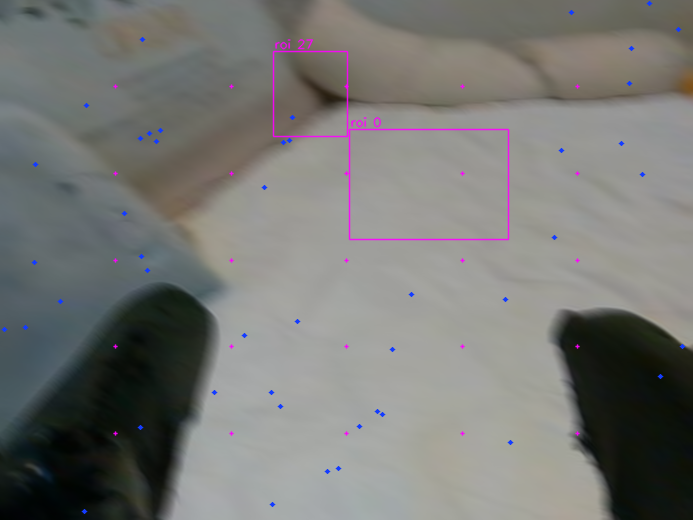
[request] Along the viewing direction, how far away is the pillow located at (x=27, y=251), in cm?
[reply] 35 centimeters
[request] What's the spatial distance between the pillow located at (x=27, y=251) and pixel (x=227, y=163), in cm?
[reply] 46 centimeters
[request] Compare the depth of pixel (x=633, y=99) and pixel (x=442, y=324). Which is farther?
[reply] Pixel (x=633, y=99)
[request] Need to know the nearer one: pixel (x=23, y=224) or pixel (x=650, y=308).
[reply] Pixel (x=23, y=224)
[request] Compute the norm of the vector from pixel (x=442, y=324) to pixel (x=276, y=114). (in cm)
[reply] 61 centimeters
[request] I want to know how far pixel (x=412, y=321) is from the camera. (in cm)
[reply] 44 centimeters
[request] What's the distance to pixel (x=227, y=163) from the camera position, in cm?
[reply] 79 centimeters
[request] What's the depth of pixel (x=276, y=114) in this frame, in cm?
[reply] 92 centimeters
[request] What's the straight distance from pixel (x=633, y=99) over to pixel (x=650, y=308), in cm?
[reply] 65 centimeters
